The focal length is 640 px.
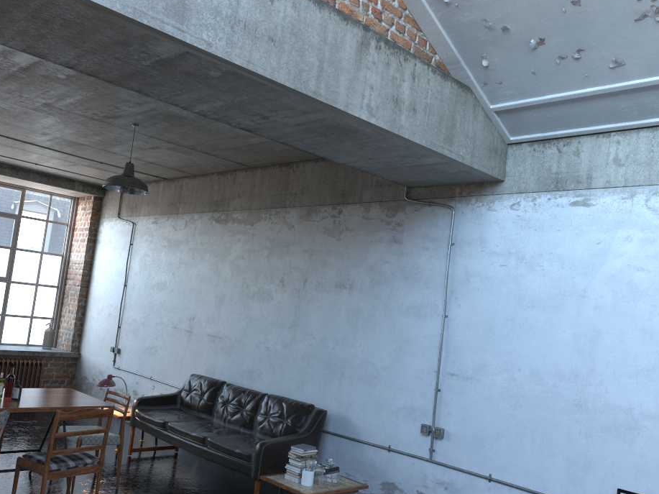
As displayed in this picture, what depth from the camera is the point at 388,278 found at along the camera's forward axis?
263 inches

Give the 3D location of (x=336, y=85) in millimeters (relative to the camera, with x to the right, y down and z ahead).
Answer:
(49, -1093, 4329)

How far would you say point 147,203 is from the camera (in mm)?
10575

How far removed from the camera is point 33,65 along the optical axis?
5.55m

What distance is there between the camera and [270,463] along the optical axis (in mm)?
6248

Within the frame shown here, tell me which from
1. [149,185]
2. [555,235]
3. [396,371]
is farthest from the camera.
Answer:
[149,185]

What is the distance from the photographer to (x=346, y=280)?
7113mm

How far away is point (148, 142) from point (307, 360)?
3338mm

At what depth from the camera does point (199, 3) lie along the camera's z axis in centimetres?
356

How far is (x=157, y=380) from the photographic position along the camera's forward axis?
949 centimetres

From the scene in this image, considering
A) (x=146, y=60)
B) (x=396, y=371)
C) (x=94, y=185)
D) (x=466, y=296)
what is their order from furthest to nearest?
(x=94, y=185) → (x=396, y=371) → (x=466, y=296) → (x=146, y=60)

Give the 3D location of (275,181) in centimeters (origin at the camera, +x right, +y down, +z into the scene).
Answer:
(-70, -85, 826)

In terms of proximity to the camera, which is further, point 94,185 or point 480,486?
point 94,185

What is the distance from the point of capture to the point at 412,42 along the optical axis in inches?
200

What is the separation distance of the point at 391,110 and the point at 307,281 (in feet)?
10.6

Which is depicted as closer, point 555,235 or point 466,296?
point 555,235

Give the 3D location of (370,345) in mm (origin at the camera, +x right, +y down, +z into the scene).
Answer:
(431, 1038, 6719)

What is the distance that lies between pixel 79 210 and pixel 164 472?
6.45 meters

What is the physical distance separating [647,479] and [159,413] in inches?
212

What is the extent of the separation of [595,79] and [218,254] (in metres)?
5.58

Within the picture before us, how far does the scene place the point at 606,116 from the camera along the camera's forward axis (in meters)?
5.16

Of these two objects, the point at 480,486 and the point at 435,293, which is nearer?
the point at 480,486

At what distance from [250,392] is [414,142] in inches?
155
